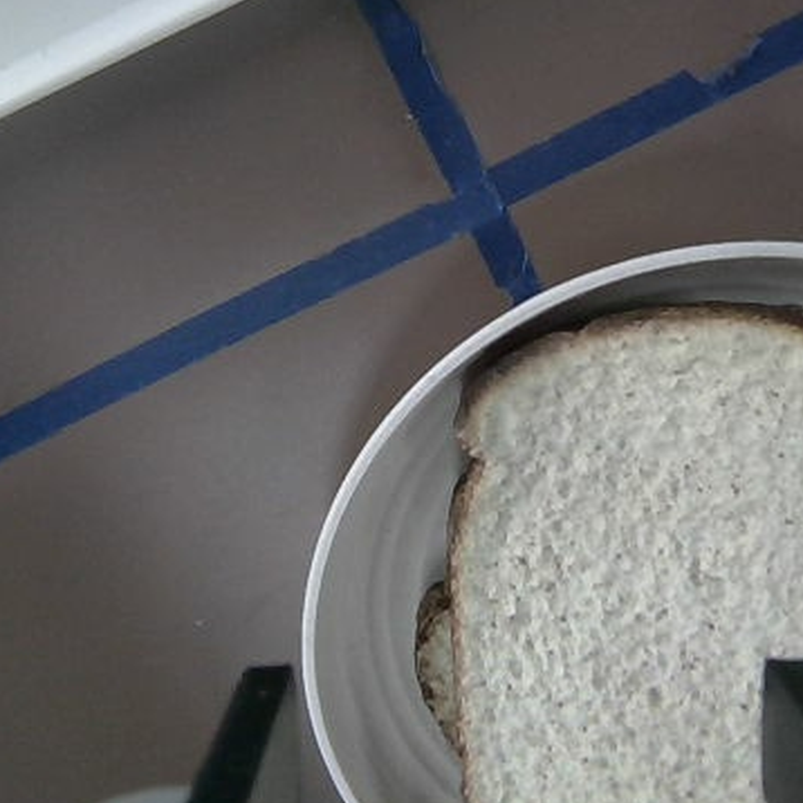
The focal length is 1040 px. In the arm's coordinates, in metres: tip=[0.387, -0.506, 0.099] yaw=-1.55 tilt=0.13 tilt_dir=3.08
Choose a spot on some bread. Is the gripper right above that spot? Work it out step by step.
Bread: pixel (680, 512)
Going straight down, the gripper lands at: (505, 509)
Error right in the picture: about 0.038 m
Error up in the picture: about 0.001 m
Picture right, in the arm's axes = (cos(yaw), sin(yaw)) = (cos(-1.55), sin(-1.55)) = (0.021, -1.000)
Picture up, in the arm's axes = (-sin(yaw), cos(yaw)) = (1.000, 0.021)
Move = error right * picture right + error up * picture up = 0.038 * (0.021, -1.000) + 0.001 * (1.000, 0.021) = (0.002, -0.038) m
New position = tip + move = (0.387, -0.506) + (0.002, -0.038) = (0.389, -0.544) m
Distance to move = sqrt(0.002^2 + (-0.038)^2) = 0.038 m
Lined up (within 0.02 m)? 0.038 >= 0.02, so no
